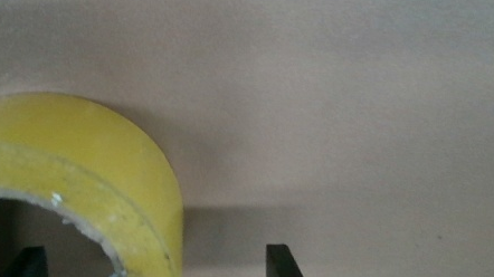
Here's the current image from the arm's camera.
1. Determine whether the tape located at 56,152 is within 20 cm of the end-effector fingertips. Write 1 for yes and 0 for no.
1
